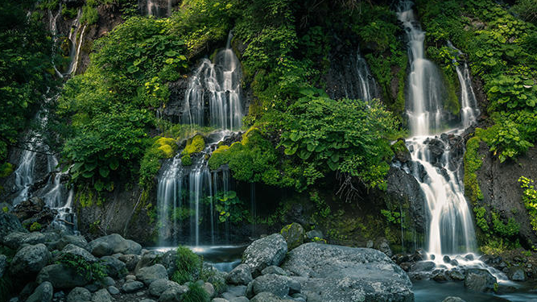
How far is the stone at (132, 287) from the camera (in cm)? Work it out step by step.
Opposite edges: (121, 289), (144, 285)
Real span ≈ 39.3 cm
Span in pixels = √((144 − 121)² + (289 − 285)²) = 23 px
Focal length ≈ 400 px
Depth = focal length × real span / span in pixels = 400 × 39.3 / 23 = 683.5 cm
